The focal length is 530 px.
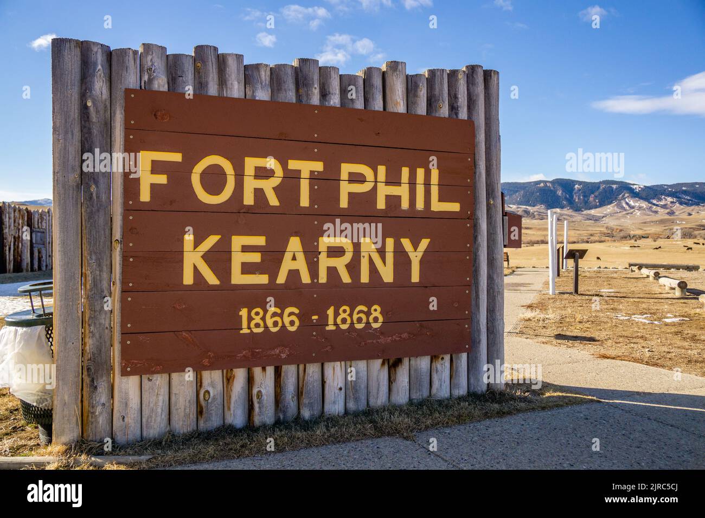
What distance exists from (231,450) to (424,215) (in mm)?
2480

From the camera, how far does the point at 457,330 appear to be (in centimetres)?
484

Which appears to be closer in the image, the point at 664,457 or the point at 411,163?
the point at 664,457

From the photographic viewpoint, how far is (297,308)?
4.28 meters

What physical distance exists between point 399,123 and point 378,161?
0.41 m

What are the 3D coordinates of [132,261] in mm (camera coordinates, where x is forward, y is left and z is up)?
(3898, 1623, -22)

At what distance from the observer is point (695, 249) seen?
116ft

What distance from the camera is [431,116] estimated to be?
477 cm

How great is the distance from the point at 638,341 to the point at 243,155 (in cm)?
687

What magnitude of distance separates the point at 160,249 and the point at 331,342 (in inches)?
60.5

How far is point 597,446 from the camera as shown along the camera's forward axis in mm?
3850

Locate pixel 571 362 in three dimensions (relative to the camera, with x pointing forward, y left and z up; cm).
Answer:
(668, -276, -131)

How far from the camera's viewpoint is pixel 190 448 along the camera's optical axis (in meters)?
3.81

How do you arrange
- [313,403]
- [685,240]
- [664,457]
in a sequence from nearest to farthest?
[664,457], [313,403], [685,240]

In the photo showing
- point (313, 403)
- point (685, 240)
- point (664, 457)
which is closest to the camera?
point (664, 457)

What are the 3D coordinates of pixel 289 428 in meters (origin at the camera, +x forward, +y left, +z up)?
(4.16, 0.50, -1.34)

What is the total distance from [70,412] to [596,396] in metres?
4.62

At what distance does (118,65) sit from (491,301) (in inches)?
149

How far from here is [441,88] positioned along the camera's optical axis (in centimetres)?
491

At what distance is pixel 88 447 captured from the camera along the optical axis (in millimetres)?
3820

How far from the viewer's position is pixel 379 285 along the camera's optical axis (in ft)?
14.9

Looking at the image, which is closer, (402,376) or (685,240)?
(402,376)
